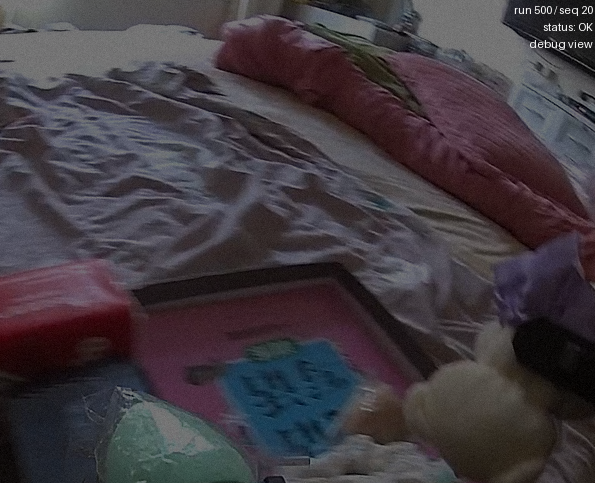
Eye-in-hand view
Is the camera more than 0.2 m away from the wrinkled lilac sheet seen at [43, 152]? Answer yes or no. Yes
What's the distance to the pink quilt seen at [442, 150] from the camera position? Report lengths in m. 0.914 m
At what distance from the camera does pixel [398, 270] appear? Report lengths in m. 0.533 m
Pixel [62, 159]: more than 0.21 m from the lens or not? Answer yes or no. Yes
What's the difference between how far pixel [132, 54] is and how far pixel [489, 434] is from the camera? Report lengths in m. 1.061 m
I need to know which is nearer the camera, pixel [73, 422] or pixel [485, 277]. Pixel [73, 422]
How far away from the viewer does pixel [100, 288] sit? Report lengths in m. 0.246 m
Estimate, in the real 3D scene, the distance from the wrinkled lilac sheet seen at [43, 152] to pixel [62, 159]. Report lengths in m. 0.030 m
